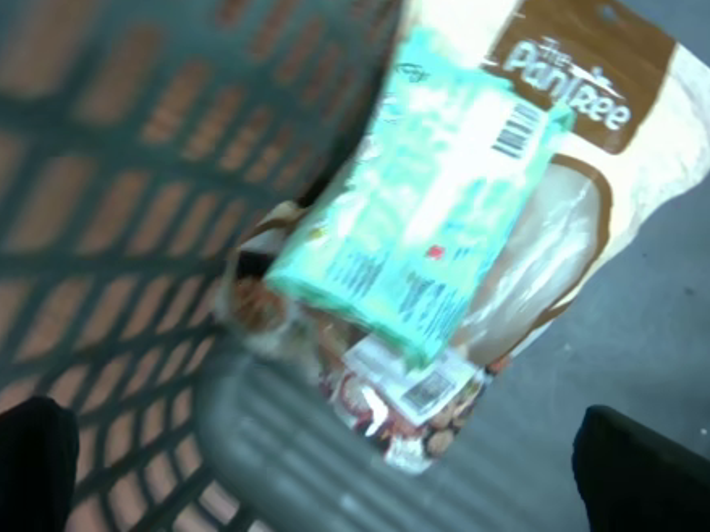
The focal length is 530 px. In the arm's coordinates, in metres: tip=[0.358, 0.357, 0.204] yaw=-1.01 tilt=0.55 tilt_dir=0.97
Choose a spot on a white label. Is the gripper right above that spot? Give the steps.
White label: pixel (421, 388)
Where the gripper would land: (385, 342)
Error right in the image ≈ 0.012 m
Error up in the image ≈ -0.025 m
Image right, in the arm's axes = (cos(yaw), sin(yaw)) = (cos(-1.01), sin(-1.01)) = (0.532, -0.847)
Image up, in the arm's axes = (-sin(yaw), cos(yaw)) = (0.847, 0.532)
Move = error right × image right + error up × image up = 0.012 × (0.532, -0.847) + (-0.025) × (0.847, 0.532) = (-0.015, -0.023) m
New position = tip + move = (0.358, 0.357) + (-0.015, -0.023) = (0.343, 0.334) m
Length of the move = √((-0.015)² + (-0.023)²) = 0.027 m
Lined up (within 0.02 m)? 0.027 ≥ 0.02, so no
